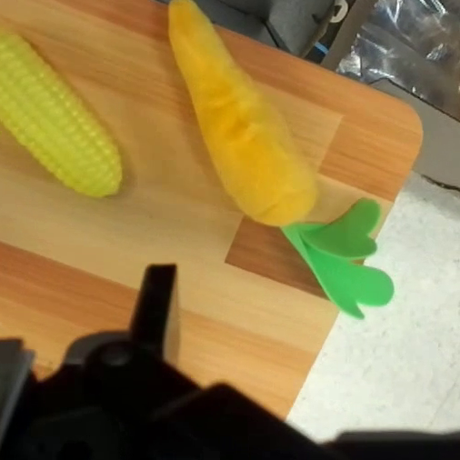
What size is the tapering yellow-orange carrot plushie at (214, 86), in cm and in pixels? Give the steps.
Real span: about 10.7 cm
Edge pixels: (169, 10), (294, 221)
Span in the image = sqrt((294 - 169)^2 + (221 - 10)^2) = 245 px
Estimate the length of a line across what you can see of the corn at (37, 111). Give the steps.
Real span: about 3.2 cm
Edge pixels: (12, 135), (67, 85)
Span in the image = sqrt((67 - 12)^2 + (135 - 85)^2) = 74 px
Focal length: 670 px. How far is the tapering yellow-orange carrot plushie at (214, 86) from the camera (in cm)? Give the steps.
Distance = focal length * real span / span in the image = 670 * 10.7 / 245 = 29.3 cm
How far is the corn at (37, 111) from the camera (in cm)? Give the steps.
Distance = focal length * real span / span in the image = 670 * 3.2 / 74 = 29.0 cm
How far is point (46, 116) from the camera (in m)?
0.28
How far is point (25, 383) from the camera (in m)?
0.10
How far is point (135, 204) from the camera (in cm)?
32.4
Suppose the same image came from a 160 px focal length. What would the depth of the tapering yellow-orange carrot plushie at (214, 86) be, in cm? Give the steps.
Distance = focal length * real span / span in the image = 160 * 10.7 / 245 = 7.0 cm
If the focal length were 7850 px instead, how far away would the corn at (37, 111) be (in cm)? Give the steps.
Distance = focal length * real span / span in the image = 7850 * 3.2 / 74 = 339.5 cm
